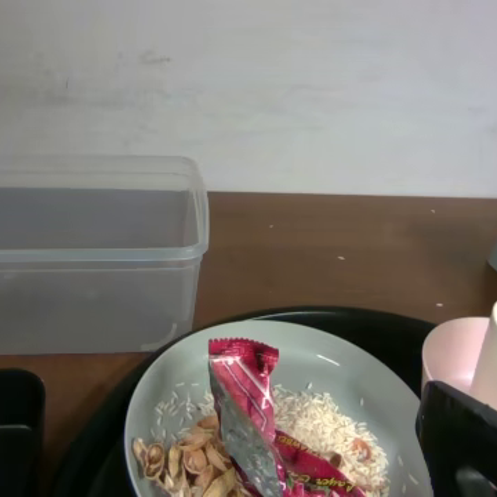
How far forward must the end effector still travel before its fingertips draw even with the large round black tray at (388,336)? 21.8 cm.
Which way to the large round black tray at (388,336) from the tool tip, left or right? Right.
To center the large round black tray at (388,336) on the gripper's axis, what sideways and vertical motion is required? Right 14.6 cm, down 14.6 cm.
